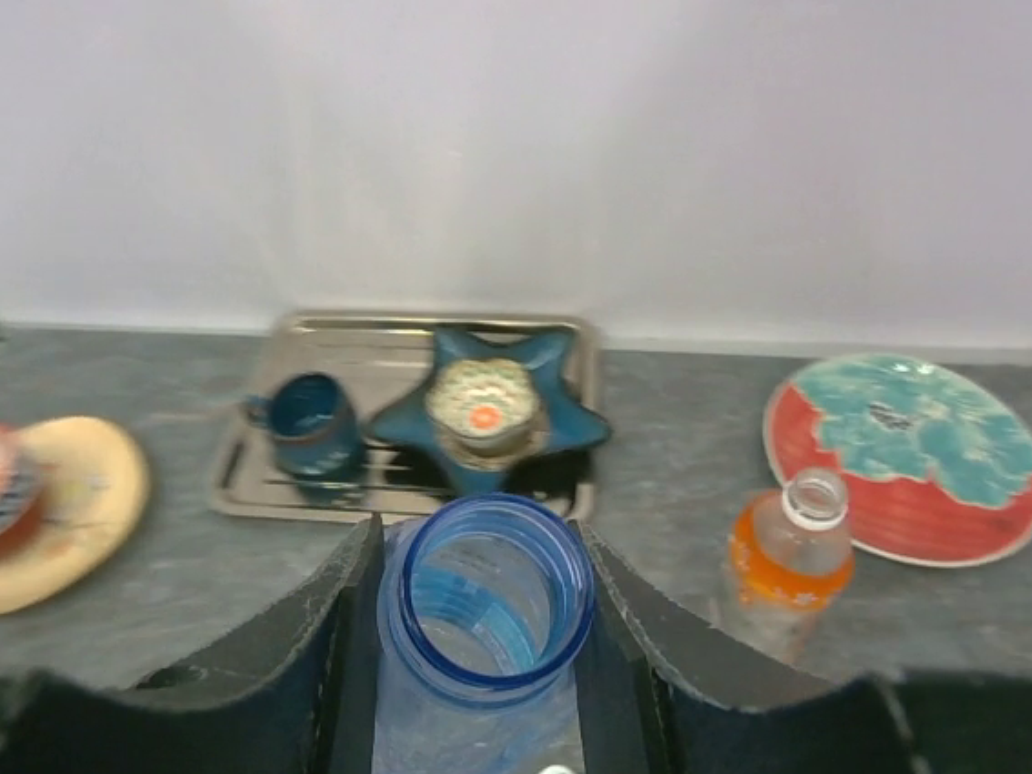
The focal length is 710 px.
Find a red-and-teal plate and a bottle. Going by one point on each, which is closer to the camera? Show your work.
Red-and-teal plate: at (947, 474), depth ≈ 59.1 cm
Bottle: at (789, 560), depth ≈ 37.2 cm
Depths: 37.2 < 59.1
Closer to the camera: bottle
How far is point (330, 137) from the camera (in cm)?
61.3
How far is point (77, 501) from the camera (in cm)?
64.8
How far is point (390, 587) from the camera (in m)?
0.122
